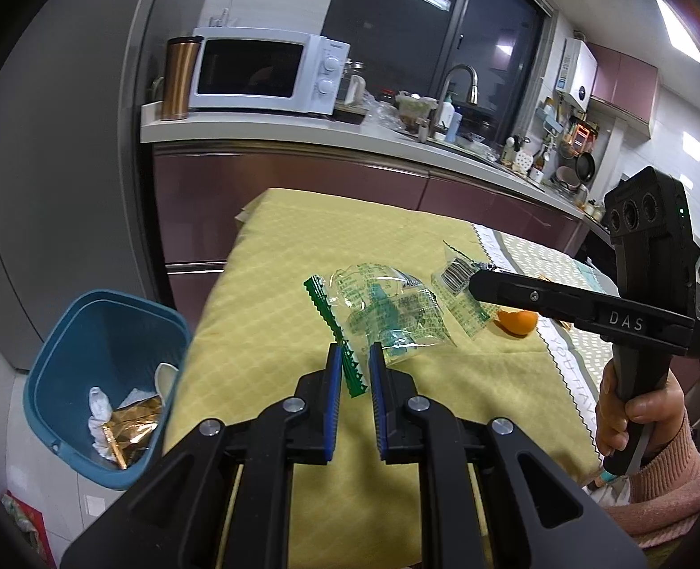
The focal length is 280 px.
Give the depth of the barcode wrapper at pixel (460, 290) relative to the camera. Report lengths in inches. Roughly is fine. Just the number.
7
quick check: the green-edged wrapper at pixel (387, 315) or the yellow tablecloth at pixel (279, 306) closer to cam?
green-edged wrapper
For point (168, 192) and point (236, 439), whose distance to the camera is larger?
point (168, 192)
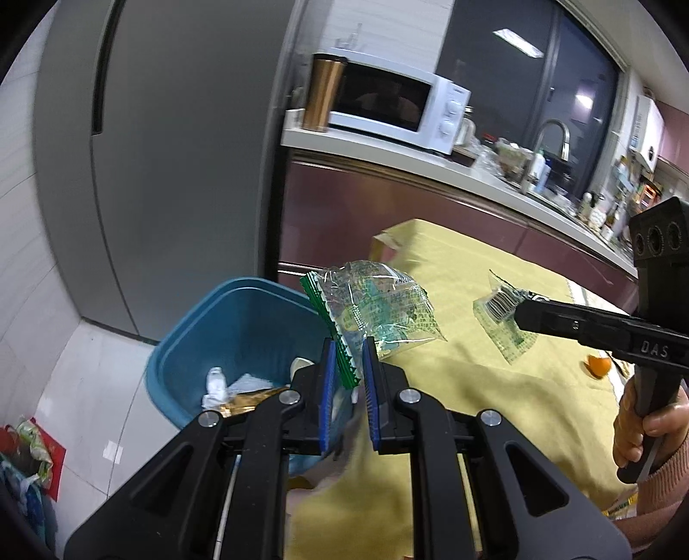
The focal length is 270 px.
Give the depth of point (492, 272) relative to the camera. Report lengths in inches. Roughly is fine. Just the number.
15
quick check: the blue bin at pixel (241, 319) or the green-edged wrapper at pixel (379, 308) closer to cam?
green-edged wrapper
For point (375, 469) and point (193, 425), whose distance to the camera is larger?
point (375, 469)
